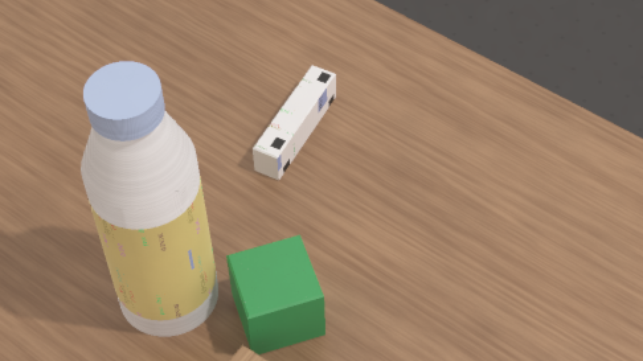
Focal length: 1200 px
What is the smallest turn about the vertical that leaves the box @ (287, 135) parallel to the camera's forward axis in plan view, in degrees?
30
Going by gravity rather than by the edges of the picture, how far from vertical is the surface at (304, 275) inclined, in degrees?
89
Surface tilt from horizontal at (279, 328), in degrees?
90
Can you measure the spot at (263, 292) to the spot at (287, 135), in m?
0.11
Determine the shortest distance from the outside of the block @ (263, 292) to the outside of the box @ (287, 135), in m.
0.06
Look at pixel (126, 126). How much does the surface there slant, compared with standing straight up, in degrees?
1
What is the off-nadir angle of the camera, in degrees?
37
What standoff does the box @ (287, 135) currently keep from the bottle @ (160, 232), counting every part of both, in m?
0.06
